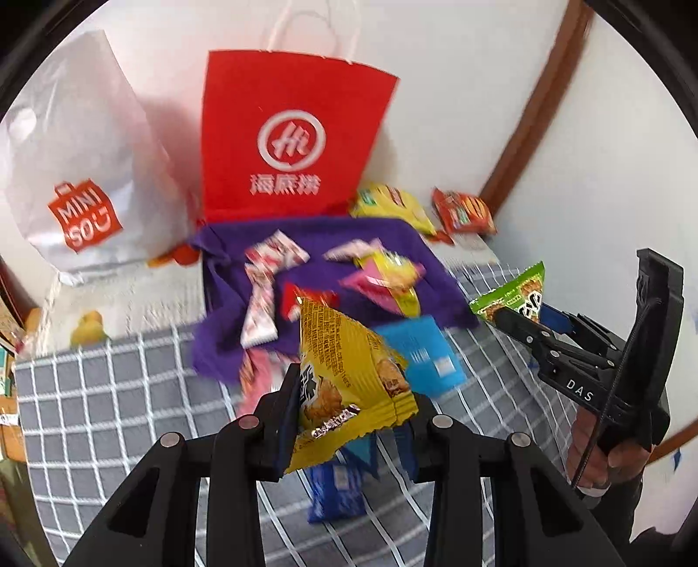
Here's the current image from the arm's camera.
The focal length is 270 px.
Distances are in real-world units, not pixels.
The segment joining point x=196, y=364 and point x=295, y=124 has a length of 291 millimeters.
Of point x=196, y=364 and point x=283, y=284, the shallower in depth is point x=196, y=364.
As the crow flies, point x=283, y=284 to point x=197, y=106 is 298 millimeters.
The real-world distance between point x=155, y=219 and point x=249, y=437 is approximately 317 millimeters.
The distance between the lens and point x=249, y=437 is 70 millimeters.
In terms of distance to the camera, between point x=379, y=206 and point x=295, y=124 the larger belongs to point x=379, y=206.
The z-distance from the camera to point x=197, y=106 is 264 millimeters.
